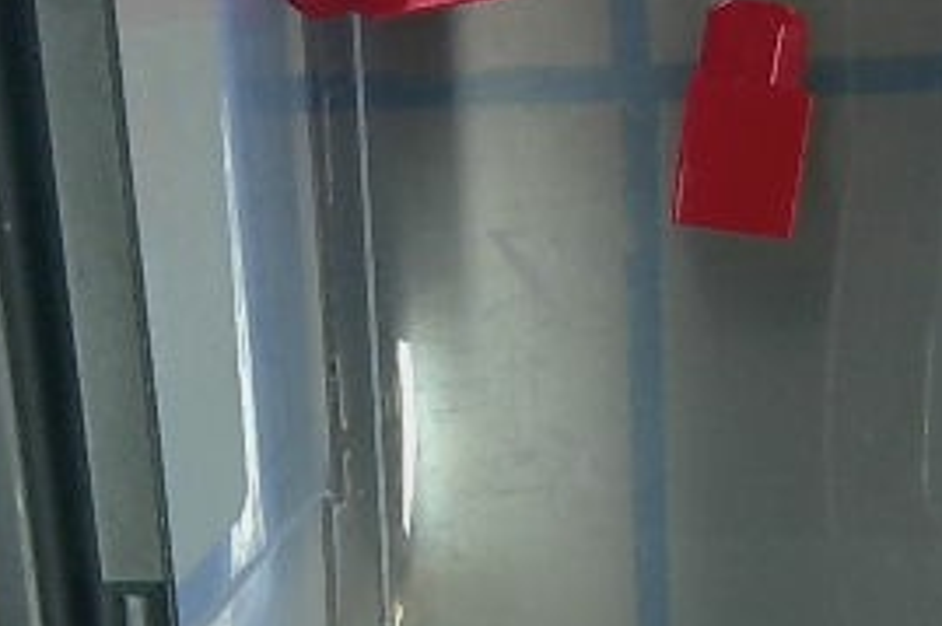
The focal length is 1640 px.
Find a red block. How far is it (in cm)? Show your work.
Location: (744, 120)
Opposite edges: (685, 109), (811, 124)
Size in pixels = √((811 − 685)² + (124 − 109)²) = 127 px
True size ≈ 3.2 cm
Distance from the camera = focal length × true size ÷ size in pixels = 1640 × 3.2 ÷ 127 = 41.3 cm
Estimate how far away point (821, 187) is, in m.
0.446
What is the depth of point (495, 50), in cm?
43.3
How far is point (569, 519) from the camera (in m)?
0.472
